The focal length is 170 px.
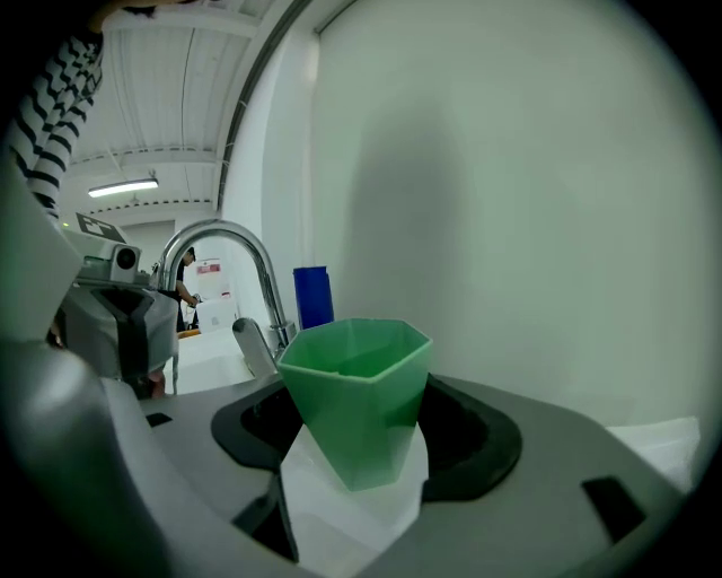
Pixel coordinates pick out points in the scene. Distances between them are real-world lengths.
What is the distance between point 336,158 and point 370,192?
0.18 m

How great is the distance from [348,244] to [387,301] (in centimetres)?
17.4

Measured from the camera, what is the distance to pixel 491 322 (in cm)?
21.7

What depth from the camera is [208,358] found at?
0.36 metres

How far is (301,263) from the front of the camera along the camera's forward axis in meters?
0.51

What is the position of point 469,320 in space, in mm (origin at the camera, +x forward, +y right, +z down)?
(240, 170, 48)

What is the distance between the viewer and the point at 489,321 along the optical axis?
0.22m

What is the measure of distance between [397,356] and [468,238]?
22.6 cm

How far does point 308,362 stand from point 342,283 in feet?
1.20

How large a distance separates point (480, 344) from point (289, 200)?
595 millimetres

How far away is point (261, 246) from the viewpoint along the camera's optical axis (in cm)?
20.8

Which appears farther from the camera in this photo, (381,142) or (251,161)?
(251,161)

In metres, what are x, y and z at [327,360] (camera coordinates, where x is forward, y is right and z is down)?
(0.094, -0.020, 0.042)

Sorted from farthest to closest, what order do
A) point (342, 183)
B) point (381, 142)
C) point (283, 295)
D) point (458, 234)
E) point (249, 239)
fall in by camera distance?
point (283, 295)
point (342, 183)
point (381, 142)
point (458, 234)
point (249, 239)

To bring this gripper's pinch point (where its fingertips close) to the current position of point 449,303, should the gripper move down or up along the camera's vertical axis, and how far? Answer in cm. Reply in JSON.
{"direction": "up", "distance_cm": 3.0}

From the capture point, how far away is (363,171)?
13.60 inches

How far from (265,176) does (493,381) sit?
0.72 meters

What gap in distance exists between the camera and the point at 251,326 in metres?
0.15

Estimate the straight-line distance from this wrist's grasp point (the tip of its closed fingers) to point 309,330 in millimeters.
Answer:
41

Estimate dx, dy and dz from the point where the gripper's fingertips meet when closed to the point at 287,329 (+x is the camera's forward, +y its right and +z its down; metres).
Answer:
(0.122, -0.100, 0.004)

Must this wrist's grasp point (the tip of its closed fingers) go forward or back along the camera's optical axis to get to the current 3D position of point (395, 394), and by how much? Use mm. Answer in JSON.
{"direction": "back", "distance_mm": 52}

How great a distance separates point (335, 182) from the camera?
41.7cm

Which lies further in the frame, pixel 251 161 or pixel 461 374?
pixel 251 161

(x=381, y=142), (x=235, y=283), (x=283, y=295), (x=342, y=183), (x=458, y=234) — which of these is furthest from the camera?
(x=235, y=283)

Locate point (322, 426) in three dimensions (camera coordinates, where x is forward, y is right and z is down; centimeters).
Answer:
(6.6, -1.8, 6.4)

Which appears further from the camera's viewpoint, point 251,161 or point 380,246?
point 251,161

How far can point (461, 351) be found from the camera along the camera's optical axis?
25.1cm
